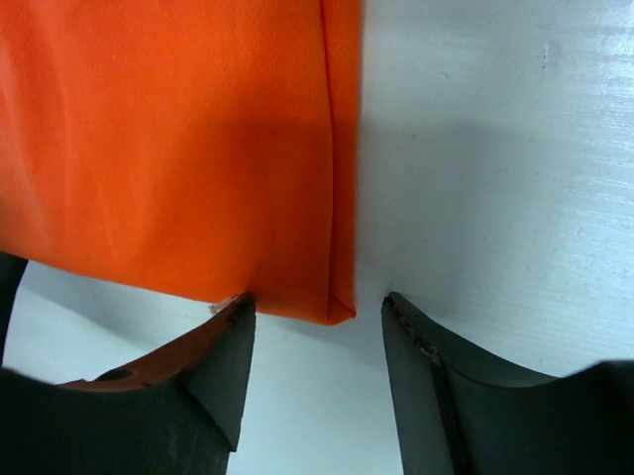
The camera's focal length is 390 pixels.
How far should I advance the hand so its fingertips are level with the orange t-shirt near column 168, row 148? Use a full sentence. The orange t-shirt near column 168, row 148 lies ahead of the gripper tips, along the gripper axis, by 1.5 inches.
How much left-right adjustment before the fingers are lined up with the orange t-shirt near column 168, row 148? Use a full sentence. The lateral shift required before the jaws line up with the orange t-shirt near column 168, row 148 is 2.1 inches to the left.
